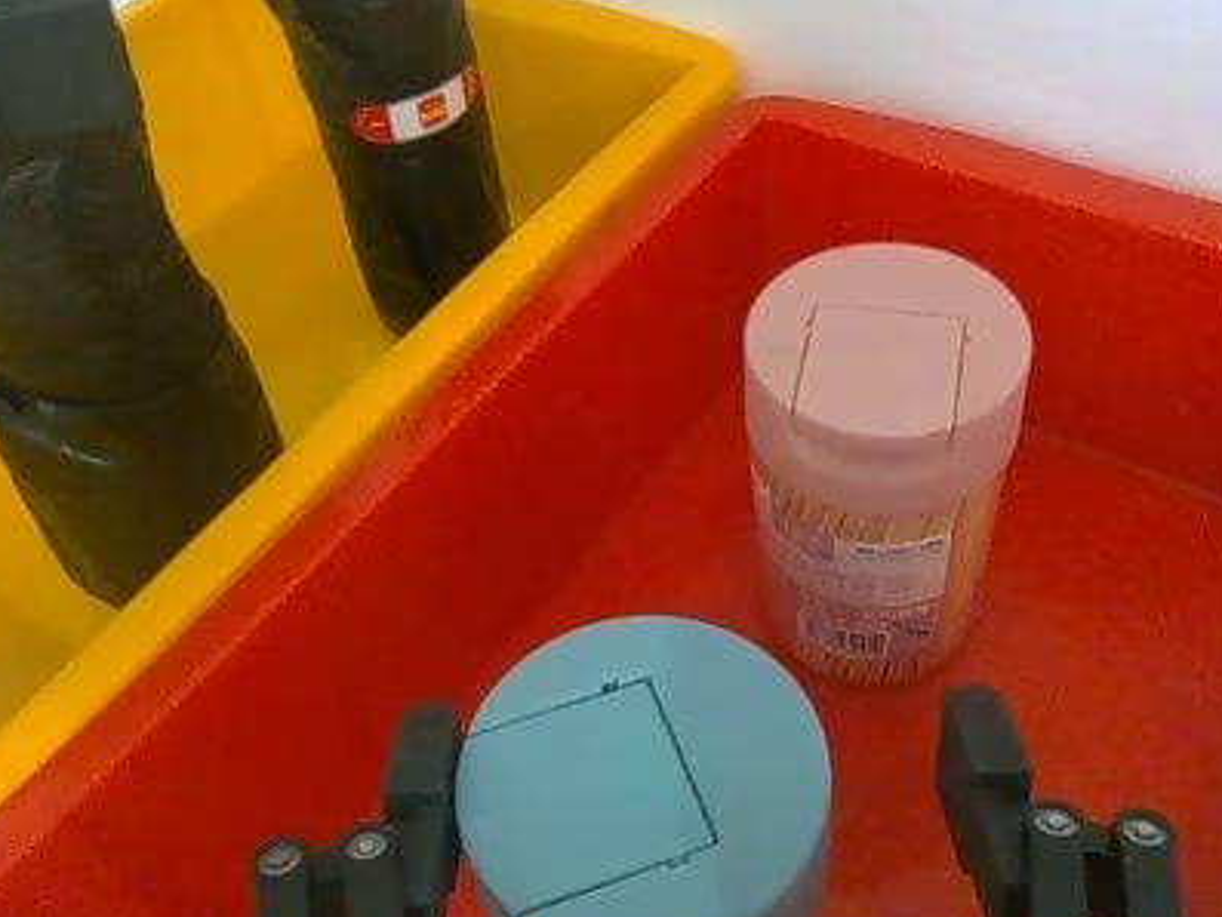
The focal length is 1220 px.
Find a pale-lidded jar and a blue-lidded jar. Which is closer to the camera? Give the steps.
Pale-lidded jar: pixel (888, 469), depth ≈ 20.1 cm
Blue-lidded jar: pixel (644, 789), depth ≈ 14.7 cm
Comparison: 14.7 < 20.1
Closer: blue-lidded jar
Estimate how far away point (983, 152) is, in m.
0.272
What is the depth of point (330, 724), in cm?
22.3
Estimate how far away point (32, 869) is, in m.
0.172
